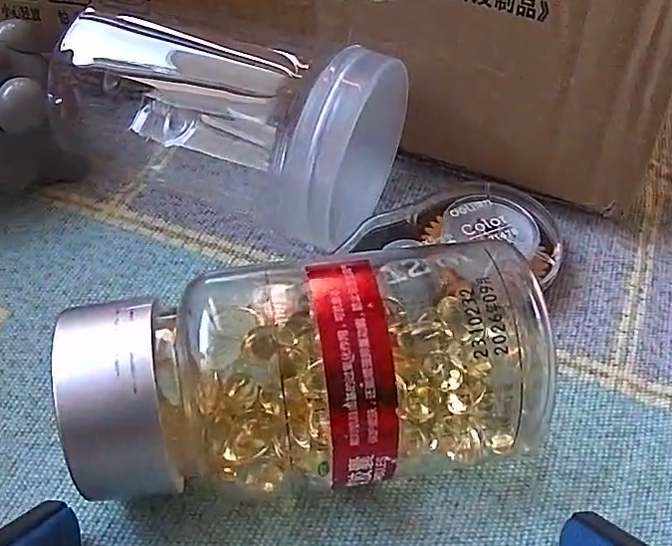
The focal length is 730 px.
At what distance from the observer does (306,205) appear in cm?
17.4

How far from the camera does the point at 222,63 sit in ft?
0.586

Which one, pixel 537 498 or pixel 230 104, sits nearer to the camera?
pixel 537 498

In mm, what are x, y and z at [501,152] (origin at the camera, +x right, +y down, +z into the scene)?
(47, -35, 206)

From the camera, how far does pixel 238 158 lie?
0.179 meters

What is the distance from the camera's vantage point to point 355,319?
130 millimetres

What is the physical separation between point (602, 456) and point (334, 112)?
10.2cm

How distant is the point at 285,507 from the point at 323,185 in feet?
0.238

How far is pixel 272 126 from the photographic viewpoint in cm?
17.4

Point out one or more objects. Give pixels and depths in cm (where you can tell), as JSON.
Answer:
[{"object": "capsule bottle", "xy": [306, 373], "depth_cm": 12.9}, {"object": "round clear tin", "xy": [477, 233]}]

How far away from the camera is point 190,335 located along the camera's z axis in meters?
0.132

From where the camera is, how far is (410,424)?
132 mm

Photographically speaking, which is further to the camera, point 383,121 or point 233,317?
point 383,121

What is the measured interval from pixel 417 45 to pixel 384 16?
0.038 ft

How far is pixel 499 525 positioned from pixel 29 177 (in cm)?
16.0

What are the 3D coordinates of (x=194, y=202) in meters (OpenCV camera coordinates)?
(-0.041, -0.021, 0.214)

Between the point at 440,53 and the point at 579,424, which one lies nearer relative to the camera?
the point at 579,424

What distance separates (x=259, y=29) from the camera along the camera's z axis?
205mm
